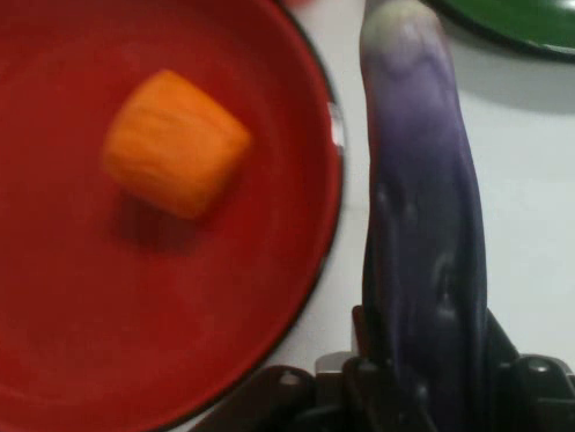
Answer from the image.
Find the real distance, not the image one, between the red plate at pixel <42, 324> and the spot at pixel <471, 416>. (in m)
~0.230m

Find the real distance, not the image one, between the orange chunk at pixel <174, 143> and the spot at pixel <156, 95>. (in m)
~0.022m

Find the real distance, not the image one, between the spot at pixel <242, 298> and the spot at pixel <272, 156>. (in m)
~0.067m

Find the real distance, not the image one, between the spot at pixel <1, 383> and the spot at pixel <31, 105>. (in m)
~0.133m

Report the depth value at the orange chunk at pixel <174, 143>. (in m)
~0.289m

